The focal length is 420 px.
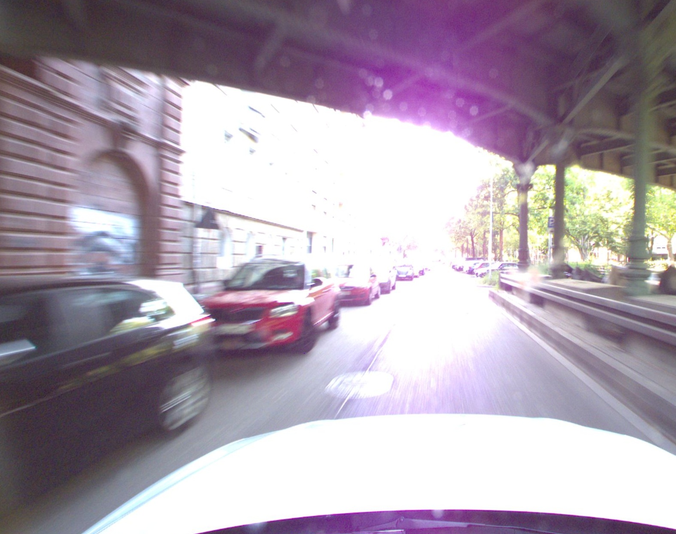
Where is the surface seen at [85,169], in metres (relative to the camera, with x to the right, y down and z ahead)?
(-5.32, -2.12, 10.51)

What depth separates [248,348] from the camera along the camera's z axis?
667 cm

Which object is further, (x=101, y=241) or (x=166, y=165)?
(x=166, y=165)

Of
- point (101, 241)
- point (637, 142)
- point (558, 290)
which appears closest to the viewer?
point (637, 142)

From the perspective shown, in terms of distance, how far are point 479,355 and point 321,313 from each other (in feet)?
10.4

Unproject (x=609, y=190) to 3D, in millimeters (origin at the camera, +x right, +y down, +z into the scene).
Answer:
(19699, -5474, 26810)

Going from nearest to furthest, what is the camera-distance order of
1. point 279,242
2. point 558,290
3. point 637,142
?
point 637,142 → point 558,290 → point 279,242

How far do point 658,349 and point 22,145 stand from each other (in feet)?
33.8

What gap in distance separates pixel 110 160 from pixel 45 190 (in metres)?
2.43

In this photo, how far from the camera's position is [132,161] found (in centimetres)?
1140

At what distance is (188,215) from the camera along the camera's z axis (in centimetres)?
1356

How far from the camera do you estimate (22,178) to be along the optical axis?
844cm

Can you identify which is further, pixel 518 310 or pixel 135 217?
pixel 135 217

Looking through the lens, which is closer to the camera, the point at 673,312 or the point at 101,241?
the point at 673,312

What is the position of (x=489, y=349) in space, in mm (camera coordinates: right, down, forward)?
(2613, 1394, 6782)

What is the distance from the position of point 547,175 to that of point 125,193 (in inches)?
931

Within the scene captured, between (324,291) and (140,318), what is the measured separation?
456 cm

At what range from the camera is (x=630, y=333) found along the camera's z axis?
457cm

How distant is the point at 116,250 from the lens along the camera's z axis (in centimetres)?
1147

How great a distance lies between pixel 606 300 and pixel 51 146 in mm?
10283

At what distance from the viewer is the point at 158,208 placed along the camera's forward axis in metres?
12.2

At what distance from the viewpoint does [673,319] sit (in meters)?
3.51

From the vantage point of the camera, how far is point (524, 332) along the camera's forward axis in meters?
8.20
